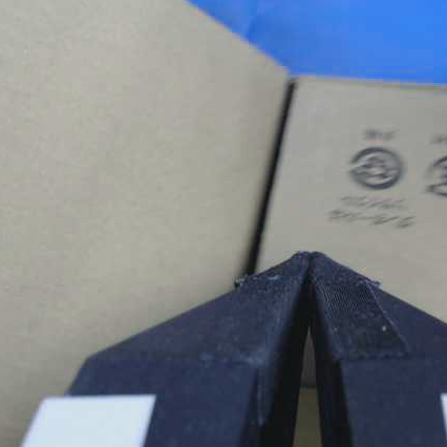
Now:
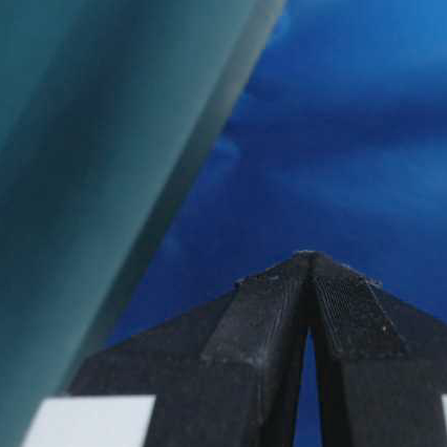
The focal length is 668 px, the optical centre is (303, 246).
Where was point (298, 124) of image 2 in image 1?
out of view
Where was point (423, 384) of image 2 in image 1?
on the gripper
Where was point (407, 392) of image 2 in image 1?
on the gripper
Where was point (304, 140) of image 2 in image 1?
out of view
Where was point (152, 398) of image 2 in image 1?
on the gripper
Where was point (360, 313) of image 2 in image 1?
on the gripper
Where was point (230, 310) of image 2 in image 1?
on the gripper
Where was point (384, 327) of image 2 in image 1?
on the gripper
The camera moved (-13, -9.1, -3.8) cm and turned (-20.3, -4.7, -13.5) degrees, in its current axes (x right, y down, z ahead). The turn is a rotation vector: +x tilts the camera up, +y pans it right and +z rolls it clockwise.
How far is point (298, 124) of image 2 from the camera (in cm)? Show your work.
In image 1: out of view, so can't triangulate
Depth: about 37.9 cm
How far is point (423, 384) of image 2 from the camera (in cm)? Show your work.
In image 1: it moves with the camera, so can't triangulate
Depth: about 7.7 cm
